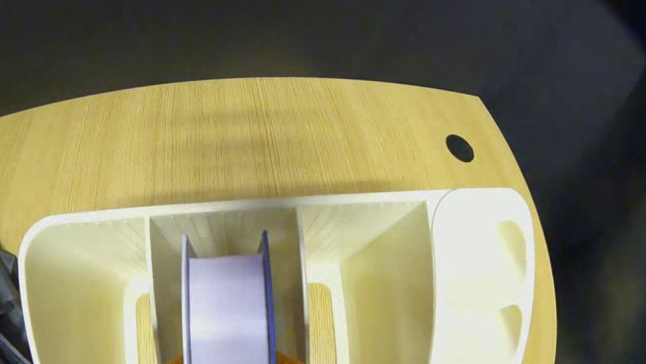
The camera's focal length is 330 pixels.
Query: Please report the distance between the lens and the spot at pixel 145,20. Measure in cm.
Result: about 30.9 cm
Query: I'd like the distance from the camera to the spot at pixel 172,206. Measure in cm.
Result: about 14.8 cm
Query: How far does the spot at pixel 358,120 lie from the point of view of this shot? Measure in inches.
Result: about 18.5 in
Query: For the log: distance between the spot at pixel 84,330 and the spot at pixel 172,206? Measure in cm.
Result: about 15.7 cm
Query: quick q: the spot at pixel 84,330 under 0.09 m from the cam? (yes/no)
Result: no
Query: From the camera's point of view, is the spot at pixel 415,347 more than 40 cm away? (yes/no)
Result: no
